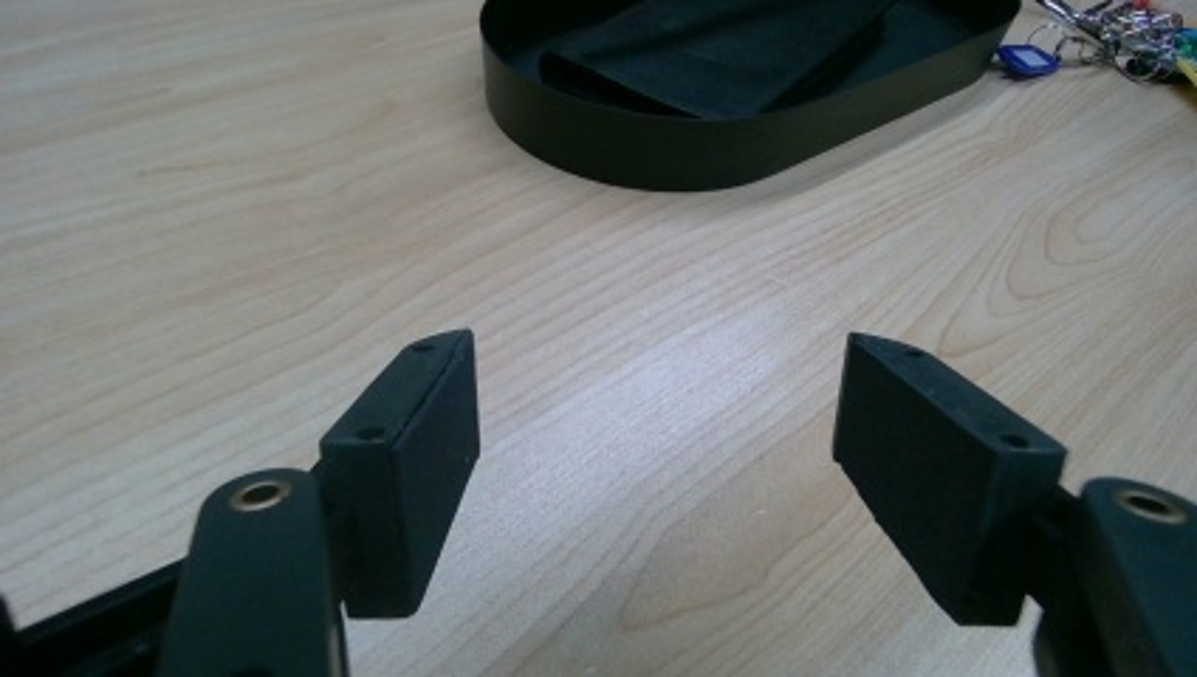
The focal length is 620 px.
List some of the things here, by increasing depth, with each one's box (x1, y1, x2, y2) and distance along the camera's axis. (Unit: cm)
- black cloth pouch: [539, 0, 895, 118], 25.7 cm
- blue key tag: [997, 45, 1059, 79], 31.3 cm
- black oval tray: [480, 0, 1022, 192], 32.6 cm

